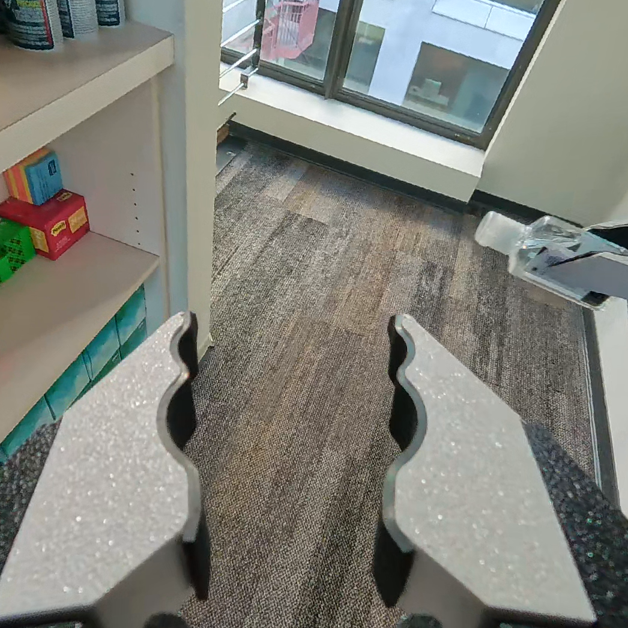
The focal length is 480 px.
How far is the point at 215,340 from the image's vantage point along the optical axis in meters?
1.495

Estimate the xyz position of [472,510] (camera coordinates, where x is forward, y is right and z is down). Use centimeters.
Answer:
(7.4, 2.5, 3.1)

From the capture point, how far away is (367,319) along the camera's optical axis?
1.710m

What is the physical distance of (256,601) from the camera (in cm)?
98.8

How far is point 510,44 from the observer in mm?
2161

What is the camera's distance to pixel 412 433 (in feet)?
0.307

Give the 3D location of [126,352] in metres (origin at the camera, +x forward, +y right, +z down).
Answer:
(1.156, -0.459, 0.104)

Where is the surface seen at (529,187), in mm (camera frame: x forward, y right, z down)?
(2326, 971, -546)

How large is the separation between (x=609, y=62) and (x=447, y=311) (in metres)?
1.114

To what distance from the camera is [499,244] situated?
281 mm

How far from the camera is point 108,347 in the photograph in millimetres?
1057

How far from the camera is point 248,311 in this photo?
1.620 metres

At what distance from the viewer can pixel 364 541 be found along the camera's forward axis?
113.7 centimetres
